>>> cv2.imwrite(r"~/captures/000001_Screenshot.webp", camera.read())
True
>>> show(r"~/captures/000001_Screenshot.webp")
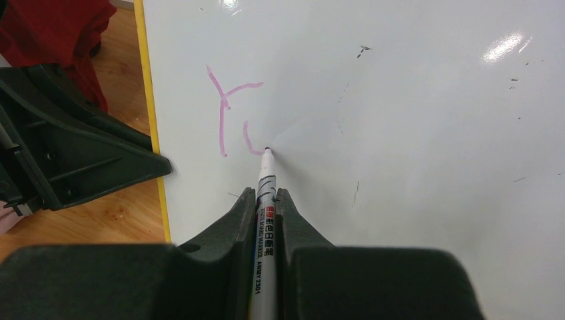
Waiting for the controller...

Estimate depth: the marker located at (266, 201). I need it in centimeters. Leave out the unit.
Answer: 12.8
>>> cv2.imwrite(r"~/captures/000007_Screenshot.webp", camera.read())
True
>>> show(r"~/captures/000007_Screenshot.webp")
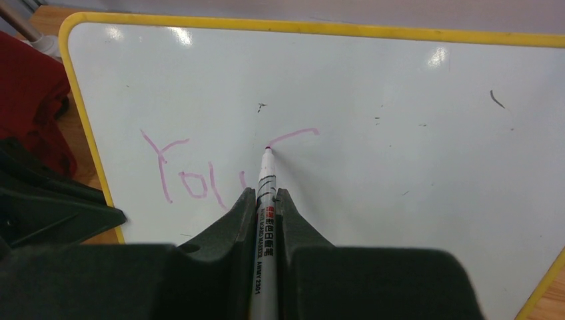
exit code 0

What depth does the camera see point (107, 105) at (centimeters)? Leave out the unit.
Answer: 20.1
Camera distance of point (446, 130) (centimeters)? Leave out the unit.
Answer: 17.1
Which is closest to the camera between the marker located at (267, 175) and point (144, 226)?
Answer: marker located at (267, 175)
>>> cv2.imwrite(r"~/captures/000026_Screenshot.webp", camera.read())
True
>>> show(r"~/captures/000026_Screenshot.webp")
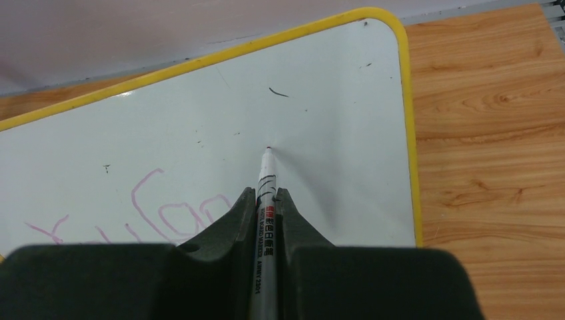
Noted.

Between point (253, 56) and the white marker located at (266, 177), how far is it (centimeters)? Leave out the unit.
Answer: 7.2
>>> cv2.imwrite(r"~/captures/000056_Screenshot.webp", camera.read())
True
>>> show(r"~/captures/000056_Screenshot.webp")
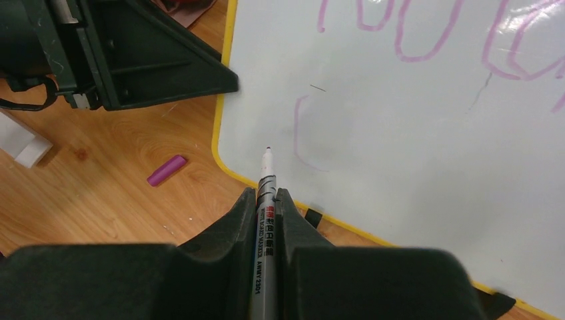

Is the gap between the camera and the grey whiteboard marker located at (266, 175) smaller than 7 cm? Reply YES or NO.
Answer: NO
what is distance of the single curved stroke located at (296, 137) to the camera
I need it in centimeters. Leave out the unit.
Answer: 21.1
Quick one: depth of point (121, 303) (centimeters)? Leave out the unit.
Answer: 3.0
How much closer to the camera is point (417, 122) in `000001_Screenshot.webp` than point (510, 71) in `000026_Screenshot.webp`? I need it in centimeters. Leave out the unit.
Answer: 21.7
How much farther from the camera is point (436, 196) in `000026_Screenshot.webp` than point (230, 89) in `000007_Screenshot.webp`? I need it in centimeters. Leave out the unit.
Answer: 15.6
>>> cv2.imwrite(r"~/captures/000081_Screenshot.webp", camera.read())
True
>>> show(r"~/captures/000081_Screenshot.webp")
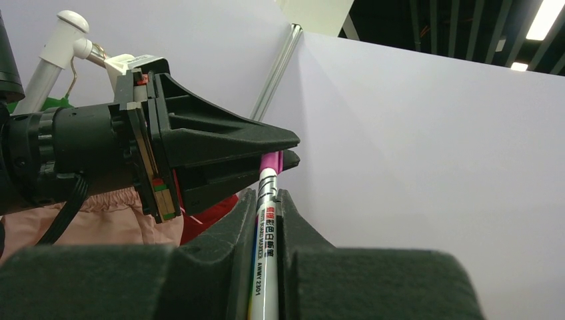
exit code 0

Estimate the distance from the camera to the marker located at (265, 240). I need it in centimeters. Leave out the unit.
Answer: 10.4
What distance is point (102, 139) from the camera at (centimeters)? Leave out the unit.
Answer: 16.0
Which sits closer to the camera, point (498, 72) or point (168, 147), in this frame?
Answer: point (168, 147)
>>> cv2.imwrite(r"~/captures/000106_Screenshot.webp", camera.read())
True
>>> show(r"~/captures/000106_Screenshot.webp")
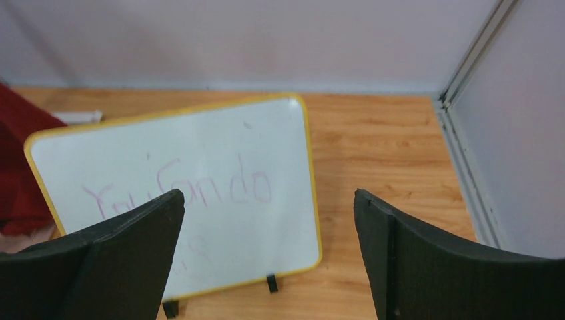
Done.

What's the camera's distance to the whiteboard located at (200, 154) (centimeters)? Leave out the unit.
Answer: 37.3
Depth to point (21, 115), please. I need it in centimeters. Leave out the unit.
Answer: 39.7
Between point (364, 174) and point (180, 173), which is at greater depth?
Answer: point (364, 174)
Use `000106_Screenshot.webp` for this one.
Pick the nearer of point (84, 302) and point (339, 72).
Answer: point (84, 302)
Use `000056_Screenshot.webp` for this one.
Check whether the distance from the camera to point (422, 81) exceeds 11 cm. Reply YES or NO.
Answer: YES
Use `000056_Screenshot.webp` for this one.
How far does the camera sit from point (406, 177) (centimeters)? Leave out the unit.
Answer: 19.9
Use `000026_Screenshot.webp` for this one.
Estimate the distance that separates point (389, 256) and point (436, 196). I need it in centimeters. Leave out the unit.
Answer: 35.2
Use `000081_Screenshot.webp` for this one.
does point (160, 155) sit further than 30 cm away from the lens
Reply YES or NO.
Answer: NO
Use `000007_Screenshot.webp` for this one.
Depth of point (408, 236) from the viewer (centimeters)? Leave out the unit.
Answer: 20.8
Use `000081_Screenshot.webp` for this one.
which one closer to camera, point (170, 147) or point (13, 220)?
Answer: point (170, 147)
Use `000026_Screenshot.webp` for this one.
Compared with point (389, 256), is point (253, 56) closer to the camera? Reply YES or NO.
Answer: NO
